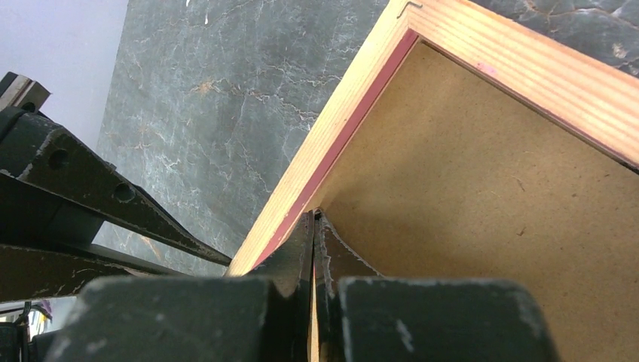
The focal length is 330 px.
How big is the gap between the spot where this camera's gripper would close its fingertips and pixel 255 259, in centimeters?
4.8

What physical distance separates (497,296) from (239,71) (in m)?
0.229

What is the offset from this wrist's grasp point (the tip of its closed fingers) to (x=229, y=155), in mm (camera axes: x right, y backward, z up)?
(-62, -84, 36)

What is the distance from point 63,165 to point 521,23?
0.167 metres

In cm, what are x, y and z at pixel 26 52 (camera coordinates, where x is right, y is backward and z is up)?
(-40.7, -45.3, 18.2)

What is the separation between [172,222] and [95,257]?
0.111 ft

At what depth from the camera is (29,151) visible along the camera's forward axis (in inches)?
4.10

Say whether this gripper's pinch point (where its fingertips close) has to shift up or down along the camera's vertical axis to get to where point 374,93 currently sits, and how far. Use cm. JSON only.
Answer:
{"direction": "up", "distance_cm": 5.2}

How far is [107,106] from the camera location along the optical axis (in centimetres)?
46.0

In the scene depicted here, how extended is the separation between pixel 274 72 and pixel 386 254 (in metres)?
0.133

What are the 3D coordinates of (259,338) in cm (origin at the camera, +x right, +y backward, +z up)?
(-0.6, -3.2, -1.5)

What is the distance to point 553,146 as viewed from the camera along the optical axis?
9.2 centimetres

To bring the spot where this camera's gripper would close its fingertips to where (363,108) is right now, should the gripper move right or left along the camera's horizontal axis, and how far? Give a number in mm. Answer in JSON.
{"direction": "right", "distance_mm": 20}

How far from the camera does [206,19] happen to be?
0.266 meters

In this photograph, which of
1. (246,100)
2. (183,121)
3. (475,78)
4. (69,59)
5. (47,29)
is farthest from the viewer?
(69,59)

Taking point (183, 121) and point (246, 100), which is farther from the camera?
point (183, 121)

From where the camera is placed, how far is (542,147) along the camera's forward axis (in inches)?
3.71

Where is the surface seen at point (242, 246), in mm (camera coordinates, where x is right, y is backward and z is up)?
(-42, -182, -36)

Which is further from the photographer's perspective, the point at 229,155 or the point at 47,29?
the point at 47,29

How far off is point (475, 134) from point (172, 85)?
0.287m

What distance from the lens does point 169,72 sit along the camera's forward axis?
0.315 meters

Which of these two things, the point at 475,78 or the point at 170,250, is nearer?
the point at 475,78

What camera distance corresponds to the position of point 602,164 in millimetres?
85

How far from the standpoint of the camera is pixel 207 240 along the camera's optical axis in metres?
0.248

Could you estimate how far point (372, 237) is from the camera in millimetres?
134

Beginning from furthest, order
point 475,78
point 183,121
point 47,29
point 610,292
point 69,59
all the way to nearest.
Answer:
1. point 69,59
2. point 47,29
3. point 183,121
4. point 475,78
5. point 610,292
